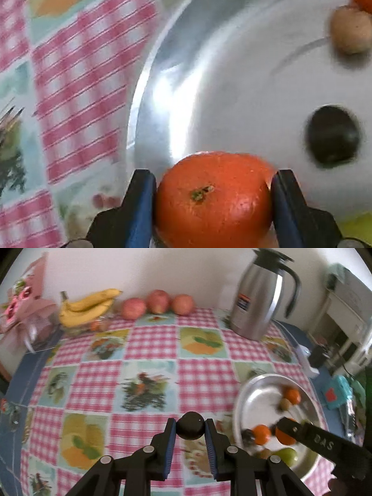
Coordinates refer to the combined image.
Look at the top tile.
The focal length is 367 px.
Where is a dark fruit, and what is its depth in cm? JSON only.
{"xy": [333, 135], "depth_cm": 16.3}
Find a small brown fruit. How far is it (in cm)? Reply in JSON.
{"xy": [354, 29], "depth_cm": 17.7}
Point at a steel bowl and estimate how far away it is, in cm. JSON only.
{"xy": [187, 10], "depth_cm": 20.7}
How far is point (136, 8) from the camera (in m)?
0.26
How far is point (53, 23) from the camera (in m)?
0.29
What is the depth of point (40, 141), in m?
0.26
